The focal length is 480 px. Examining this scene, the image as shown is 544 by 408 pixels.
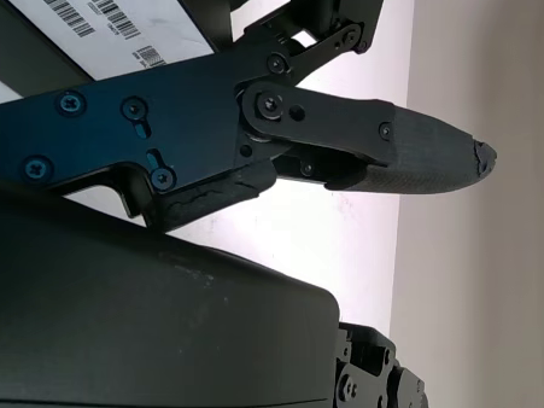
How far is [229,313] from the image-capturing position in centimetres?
7.6

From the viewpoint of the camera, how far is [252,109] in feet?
0.282

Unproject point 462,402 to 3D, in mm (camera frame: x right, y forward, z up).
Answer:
(251, 624, -261)

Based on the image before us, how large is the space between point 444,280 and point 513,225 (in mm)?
119

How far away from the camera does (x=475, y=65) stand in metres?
0.660

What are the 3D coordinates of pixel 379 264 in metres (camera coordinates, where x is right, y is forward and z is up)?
(0.121, 0.532, -0.068)

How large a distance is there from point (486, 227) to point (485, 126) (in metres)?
0.143

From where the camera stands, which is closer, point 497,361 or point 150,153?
point 150,153

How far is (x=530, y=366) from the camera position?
594 mm

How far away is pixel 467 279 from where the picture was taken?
636 millimetres

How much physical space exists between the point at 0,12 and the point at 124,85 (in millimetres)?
73

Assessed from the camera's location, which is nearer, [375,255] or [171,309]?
[171,309]

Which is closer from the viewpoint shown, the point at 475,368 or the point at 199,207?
the point at 199,207

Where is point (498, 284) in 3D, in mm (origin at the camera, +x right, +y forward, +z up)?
(302, 620, -107)

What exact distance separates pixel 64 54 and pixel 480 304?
0.620m

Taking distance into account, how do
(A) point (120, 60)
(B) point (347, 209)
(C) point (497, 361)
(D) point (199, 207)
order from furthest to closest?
(C) point (497, 361)
(B) point (347, 209)
(A) point (120, 60)
(D) point (199, 207)

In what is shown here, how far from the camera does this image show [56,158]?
73mm

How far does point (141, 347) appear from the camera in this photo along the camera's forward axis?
0.065 m

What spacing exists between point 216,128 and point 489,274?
0.630 metres

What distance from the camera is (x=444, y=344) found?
2.098ft

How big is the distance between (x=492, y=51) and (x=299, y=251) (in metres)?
0.481

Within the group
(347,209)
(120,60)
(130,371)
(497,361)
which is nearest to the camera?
(130,371)

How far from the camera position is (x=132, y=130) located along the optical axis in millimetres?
78
